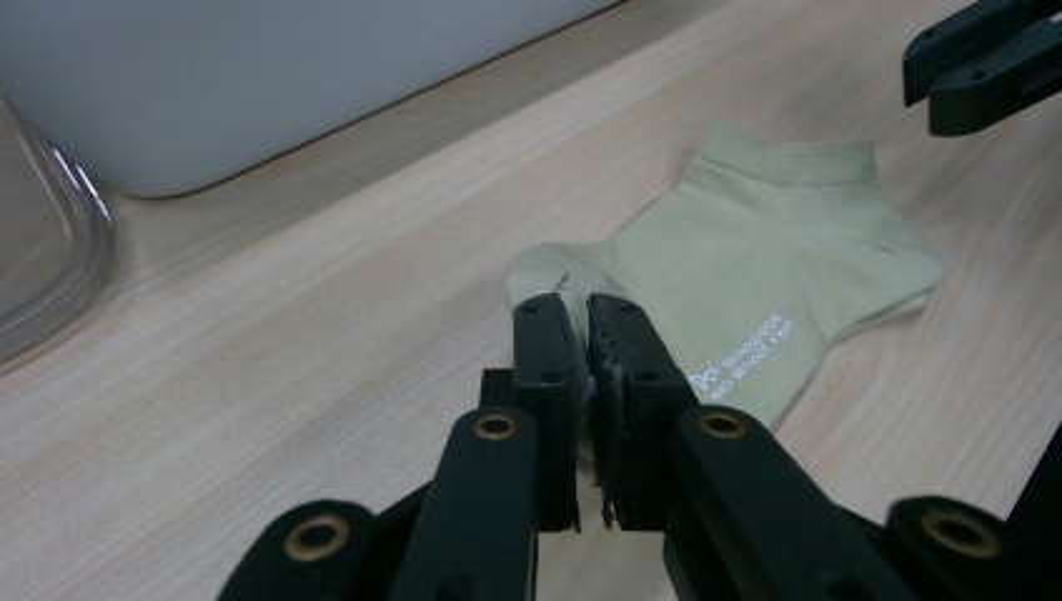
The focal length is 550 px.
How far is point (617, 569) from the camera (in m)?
0.14
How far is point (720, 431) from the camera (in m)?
0.07
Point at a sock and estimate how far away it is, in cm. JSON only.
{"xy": [772, 259], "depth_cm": 20.1}
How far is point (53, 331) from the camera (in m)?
0.16
